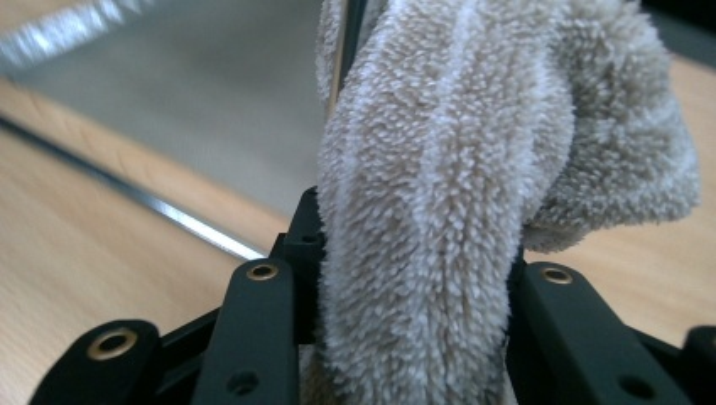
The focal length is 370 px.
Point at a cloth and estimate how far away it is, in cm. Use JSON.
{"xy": [473, 169], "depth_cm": 6.7}
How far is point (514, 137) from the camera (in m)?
0.07
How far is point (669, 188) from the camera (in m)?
0.07
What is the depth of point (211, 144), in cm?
22.9
